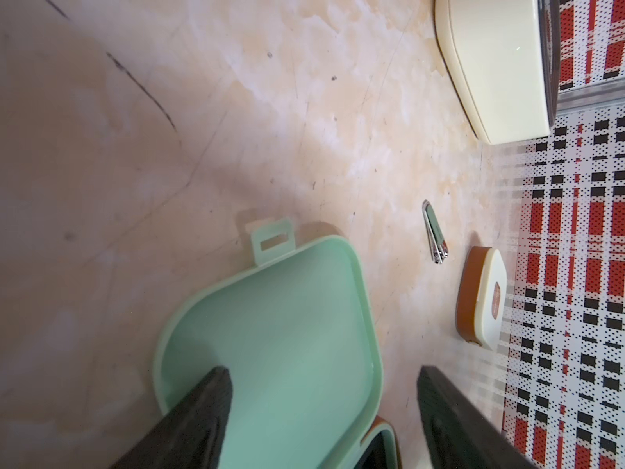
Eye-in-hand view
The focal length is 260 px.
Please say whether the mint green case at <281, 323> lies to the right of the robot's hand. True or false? False
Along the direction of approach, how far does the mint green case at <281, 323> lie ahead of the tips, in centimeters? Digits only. 2.7
